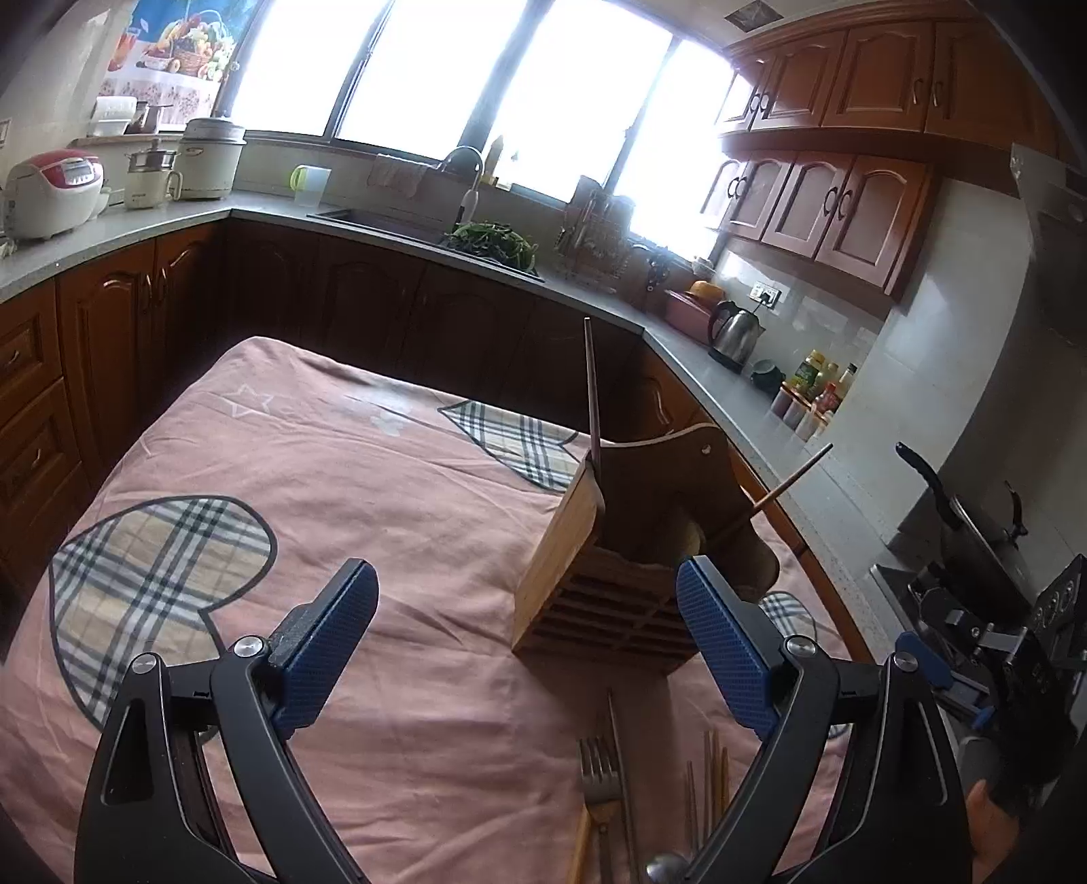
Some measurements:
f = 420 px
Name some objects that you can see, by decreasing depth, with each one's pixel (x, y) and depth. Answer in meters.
metal faucet: [469, 202]; 1.387 m
silver electric kettle: [734, 332]; 1.328 m
green leafy vegetable: [498, 243]; 1.321 m
seasoning bottle: [805, 375]; 1.133 m
seasoning bottle: [829, 400]; 0.981 m
wooden utensil holder: [598, 583]; 0.233 m
metal fork: [601, 781]; 0.202 m

